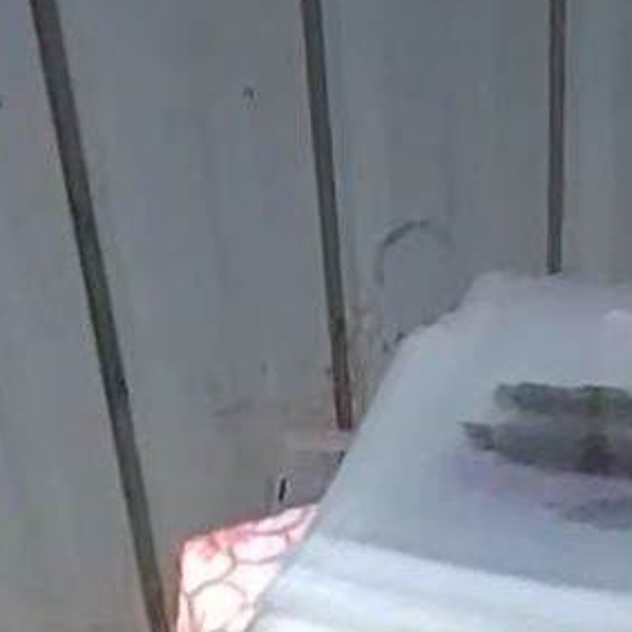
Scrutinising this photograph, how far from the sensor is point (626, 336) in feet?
1.733

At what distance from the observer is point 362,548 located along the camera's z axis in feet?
1.410

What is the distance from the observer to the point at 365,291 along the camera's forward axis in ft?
5.151

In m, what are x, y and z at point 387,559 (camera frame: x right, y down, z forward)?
(0.021, 0.071, 0.423)

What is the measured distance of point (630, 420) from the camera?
474 millimetres

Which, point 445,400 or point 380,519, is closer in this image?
point 380,519

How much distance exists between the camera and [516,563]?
419 millimetres

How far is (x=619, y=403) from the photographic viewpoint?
1.580ft

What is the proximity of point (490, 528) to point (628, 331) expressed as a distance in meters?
0.124

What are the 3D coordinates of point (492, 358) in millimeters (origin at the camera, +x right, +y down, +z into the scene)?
(62, 15, 516)

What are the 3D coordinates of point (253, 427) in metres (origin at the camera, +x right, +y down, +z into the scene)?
(-0.066, 0.117, 1.535)

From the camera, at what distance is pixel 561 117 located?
5.993 ft

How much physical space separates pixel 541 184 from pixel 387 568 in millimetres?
1515

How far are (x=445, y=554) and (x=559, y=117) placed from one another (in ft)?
4.796

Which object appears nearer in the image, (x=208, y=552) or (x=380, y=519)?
(x=380, y=519)

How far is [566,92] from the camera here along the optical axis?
1780 mm

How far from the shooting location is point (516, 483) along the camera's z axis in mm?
456

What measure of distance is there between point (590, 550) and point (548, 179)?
1461 millimetres

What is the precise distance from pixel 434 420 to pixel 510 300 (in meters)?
0.073
